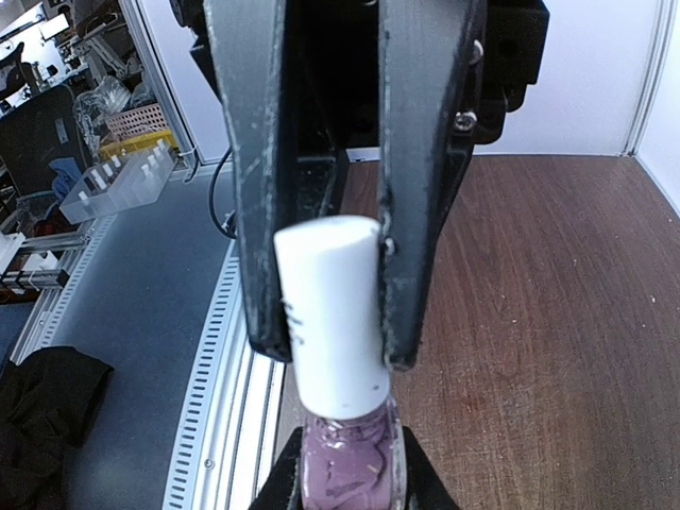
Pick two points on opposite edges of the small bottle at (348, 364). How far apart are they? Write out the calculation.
Real span ≈ 1.5 cm
Opposite edges: (294, 371), (383, 361)
Apparent span = √((383 − 294)² + (371 − 361)²) = 90 px
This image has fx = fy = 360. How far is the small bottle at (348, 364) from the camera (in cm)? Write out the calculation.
Distance from the camera = focal length × real span ÷ apparent span = 360 × 1.5 ÷ 90 = 6.0 cm
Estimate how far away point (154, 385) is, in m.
0.421
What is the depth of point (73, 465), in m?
0.339
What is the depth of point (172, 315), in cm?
49.7
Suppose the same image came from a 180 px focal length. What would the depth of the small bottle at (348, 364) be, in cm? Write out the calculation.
Distance from the camera = focal length × real span ÷ apparent span = 180 × 1.5 ÷ 90 = 3.0 cm
